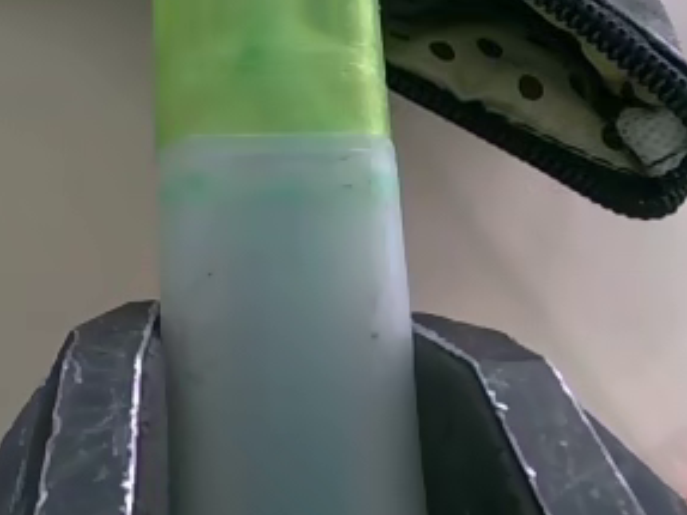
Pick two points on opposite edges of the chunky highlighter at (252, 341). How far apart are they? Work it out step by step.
Physical size ≈ 2.3 cm
Endpoints: (164, 344), (410, 338)
Apparent size = √((410 - 164)² + (344 - 338)²) = 246 px
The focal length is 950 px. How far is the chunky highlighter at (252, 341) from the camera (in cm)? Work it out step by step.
Distance = focal length · physical size / apparent size = 950 · 2.3 / 246 = 8.9 cm
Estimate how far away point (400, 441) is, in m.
0.083
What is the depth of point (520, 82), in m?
0.161
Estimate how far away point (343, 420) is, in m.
0.082
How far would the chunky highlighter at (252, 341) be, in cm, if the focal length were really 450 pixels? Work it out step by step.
Distance = focal length · physical size / apparent size = 450 · 2.3 / 246 = 4.2 cm
